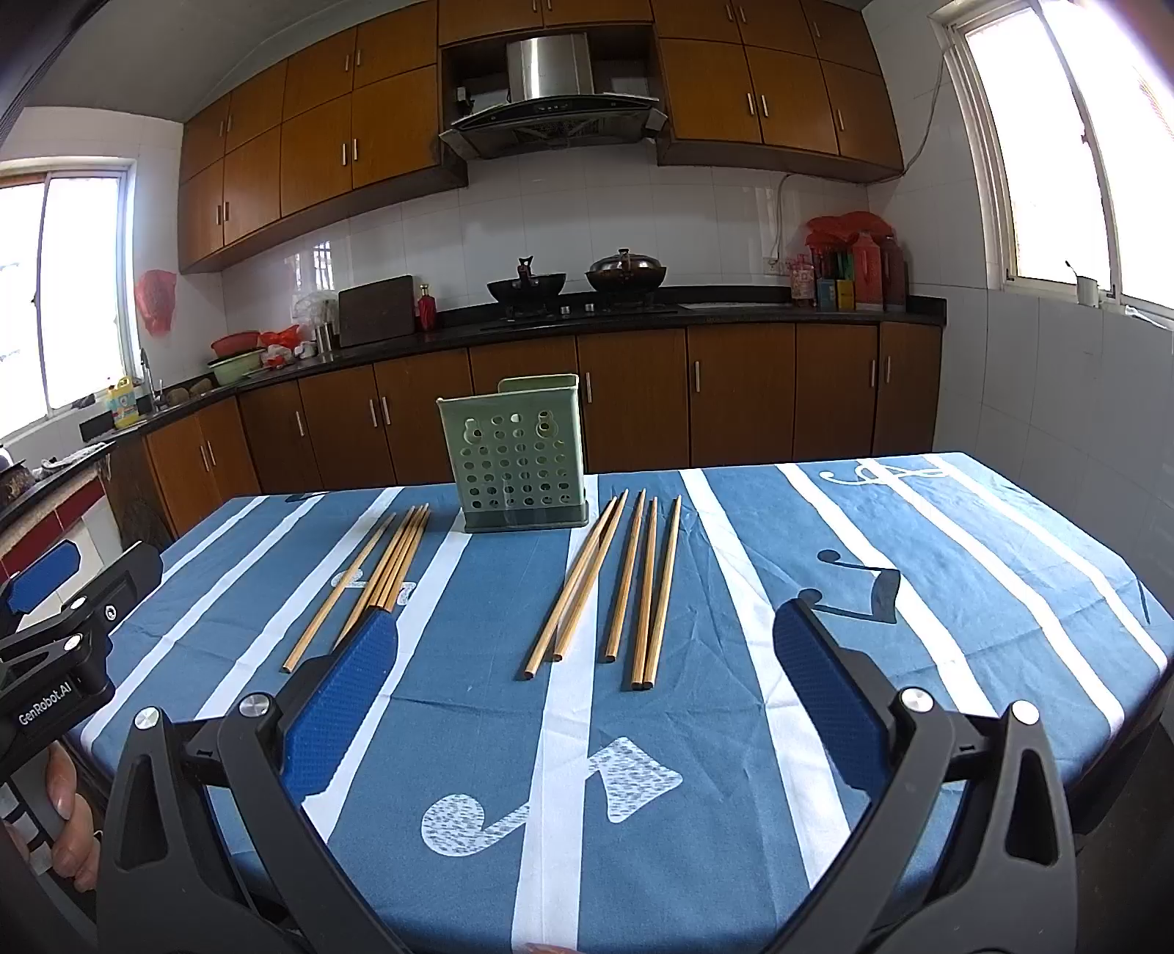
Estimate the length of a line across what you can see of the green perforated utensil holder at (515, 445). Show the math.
Real size: about 12.9 cm
Edges: (451, 459), (581, 449)
Size in the image = sqrt((581 - 451)^2 + (459 - 449)^2) = 130 px
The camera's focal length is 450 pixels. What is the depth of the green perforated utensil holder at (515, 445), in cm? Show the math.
Depth = focal length * real size / size in the image = 450 * 12.9 / 130 = 44.7 cm
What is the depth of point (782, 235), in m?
1.83
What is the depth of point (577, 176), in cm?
177.0
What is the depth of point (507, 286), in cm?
160.1
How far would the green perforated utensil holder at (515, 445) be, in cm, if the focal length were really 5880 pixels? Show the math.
Depth = focal length * real size / size in the image = 5880 * 12.9 / 130 = 583.5 cm
